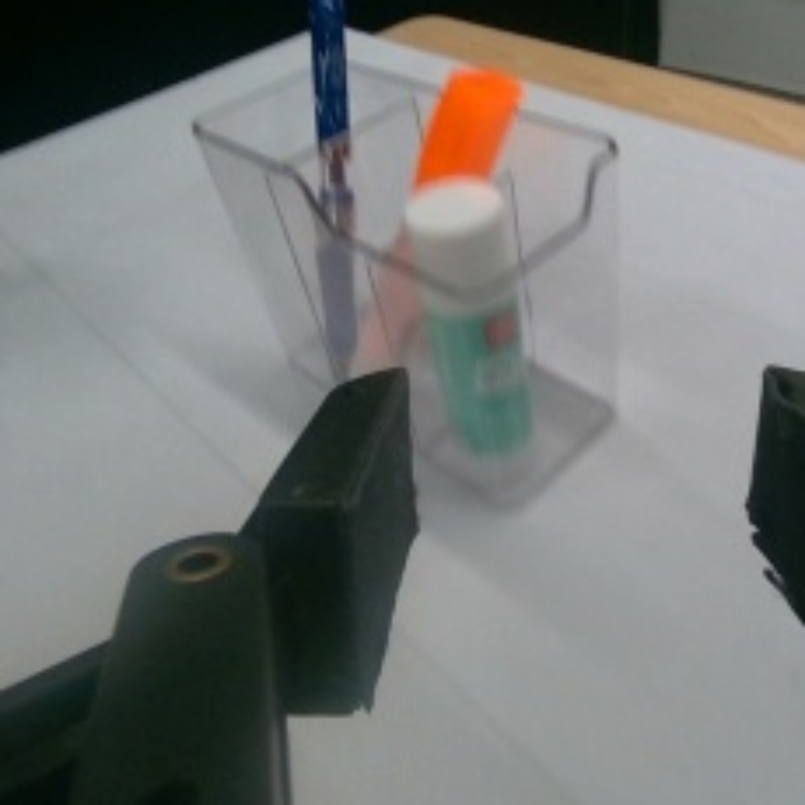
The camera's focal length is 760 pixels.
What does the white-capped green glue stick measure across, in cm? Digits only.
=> 2.3
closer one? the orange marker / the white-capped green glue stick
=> white-capped green glue stick
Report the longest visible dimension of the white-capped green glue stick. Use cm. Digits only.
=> 8.1
